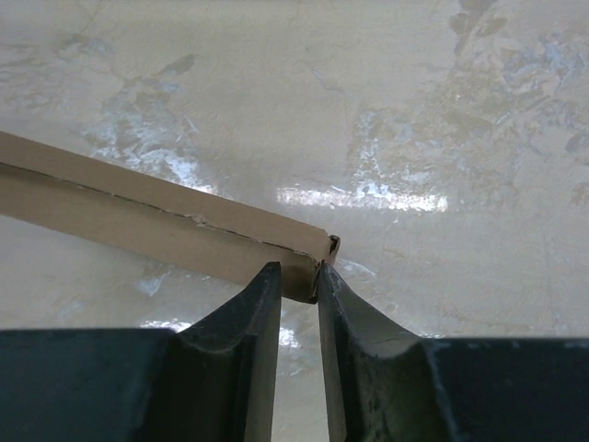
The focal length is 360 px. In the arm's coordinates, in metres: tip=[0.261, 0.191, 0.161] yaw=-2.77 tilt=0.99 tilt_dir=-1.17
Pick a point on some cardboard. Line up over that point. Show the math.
Cardboard: at (58, 189)
Going straight down, the gripper lands at: (300, 270)
Offset right in the picture: about -0.110 m
Offset up in the picture: about 0.035 m
Picture right, in the arm's axes = (cos(yaw), sin(yaw)) = (cos(-2.77), sin(-2.77)) = (-0.932, -0.363)
Picture up, in the arm's axes = (-sin(yaw), cos(yaw)) = (0.363, -0.932)
Move = offset right * picture right + offset up * picture up = -0.110 * (-0.932, -0.363) + 0.035 * (0.363, -0.932) = (0.115, 0.007) m
Goal = tip + move = (0.261, 0.191) + (0.115, 0.007) = (0.376, 0.198) m
Length of the move = sqrt(0.115^2 + 0.007^2) = 0.115 m
Lined up before the move (within 0.02 m)? 0.115 >= 0.02, so no
